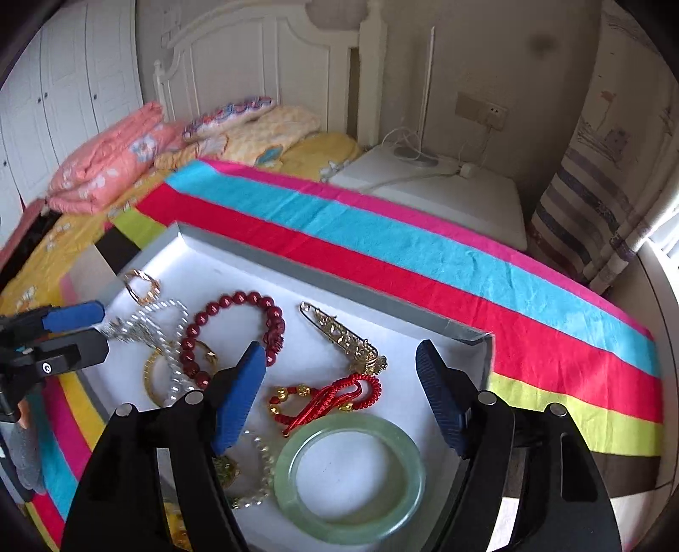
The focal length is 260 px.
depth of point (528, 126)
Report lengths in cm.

56.3 cm

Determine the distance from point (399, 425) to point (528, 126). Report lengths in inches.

36.0 in

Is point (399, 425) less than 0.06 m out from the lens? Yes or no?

No

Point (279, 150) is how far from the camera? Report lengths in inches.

29.0 in

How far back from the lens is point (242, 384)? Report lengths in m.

0.084 m

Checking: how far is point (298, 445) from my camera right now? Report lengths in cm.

11.1 cm

